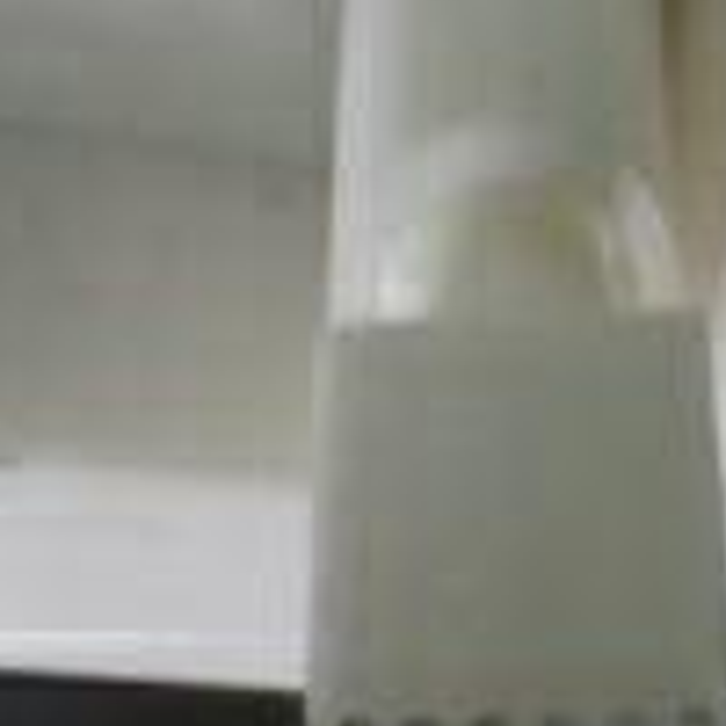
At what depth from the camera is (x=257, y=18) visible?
0.415 ft

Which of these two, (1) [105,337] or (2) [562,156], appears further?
(1) [105,337]

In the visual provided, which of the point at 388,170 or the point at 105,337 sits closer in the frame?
the point at 388,170

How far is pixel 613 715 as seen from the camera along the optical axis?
81 millimetres

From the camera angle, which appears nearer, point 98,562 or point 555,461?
point 555,461

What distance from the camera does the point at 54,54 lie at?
5.14 inches

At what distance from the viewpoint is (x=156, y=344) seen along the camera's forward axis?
0.128 metres

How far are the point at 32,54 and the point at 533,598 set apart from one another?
0.074 meters

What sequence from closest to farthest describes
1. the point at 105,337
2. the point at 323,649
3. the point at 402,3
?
the point at 323,649
the point at 402,3
the point at 105,337

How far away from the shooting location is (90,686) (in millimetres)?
213

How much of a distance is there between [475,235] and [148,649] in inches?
2.39

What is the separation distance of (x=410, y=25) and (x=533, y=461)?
2.8 cm

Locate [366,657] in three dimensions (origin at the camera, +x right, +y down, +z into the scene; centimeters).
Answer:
(0.0, 1.2, 8.3)

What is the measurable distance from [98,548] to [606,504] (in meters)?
0.065

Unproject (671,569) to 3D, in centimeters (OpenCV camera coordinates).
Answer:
(2.3, 0.9, 8.4)

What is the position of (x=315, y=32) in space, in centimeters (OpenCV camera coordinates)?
(-0.5, -2.0, 12.7)

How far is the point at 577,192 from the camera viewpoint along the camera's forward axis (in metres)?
0.097

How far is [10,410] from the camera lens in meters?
0.124

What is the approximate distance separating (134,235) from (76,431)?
0.051 ft

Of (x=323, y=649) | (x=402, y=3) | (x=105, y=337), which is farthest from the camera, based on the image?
(x=105, y=337)

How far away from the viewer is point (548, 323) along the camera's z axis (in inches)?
3.56

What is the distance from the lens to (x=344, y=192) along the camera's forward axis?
0.350 feet
